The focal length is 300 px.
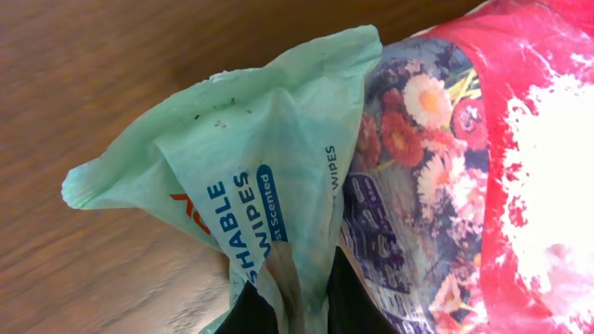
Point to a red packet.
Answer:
(537, 139)

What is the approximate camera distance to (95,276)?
0.404ft

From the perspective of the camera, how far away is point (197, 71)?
0.410 ft

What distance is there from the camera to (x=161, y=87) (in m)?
0.123

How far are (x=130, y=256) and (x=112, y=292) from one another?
0.66 inches

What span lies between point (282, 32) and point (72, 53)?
85 mm

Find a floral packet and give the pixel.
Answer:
[419,186]

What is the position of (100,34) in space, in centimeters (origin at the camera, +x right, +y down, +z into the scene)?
(-7.8, -5.3, 12.0)

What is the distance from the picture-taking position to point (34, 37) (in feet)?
0.384

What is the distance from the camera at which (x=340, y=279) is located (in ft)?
0.233

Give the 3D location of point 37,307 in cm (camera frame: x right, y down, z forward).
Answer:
(-10.4, 5.7, 12.1)

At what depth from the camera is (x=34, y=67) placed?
11.7 cm

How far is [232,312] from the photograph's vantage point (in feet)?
0.197

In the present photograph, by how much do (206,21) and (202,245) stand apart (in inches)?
3.70

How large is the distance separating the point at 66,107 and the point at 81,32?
0.099 ft

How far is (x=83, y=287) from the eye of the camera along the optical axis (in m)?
0.123

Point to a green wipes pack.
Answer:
(251, 176)
